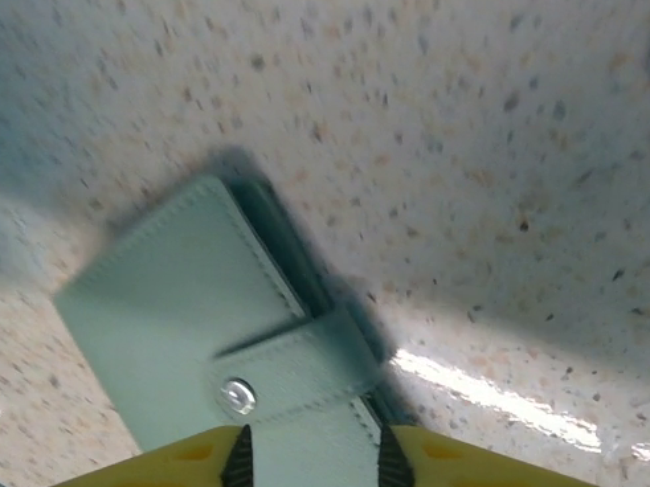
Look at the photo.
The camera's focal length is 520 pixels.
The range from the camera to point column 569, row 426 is 0.12 m.
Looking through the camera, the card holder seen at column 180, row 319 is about 0.14 m away.
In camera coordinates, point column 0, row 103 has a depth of 0.17 m.
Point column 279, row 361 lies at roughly 0.13 m from the camera.
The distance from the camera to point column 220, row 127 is 0.14 m.
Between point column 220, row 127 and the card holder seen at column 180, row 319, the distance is 0.05 m.
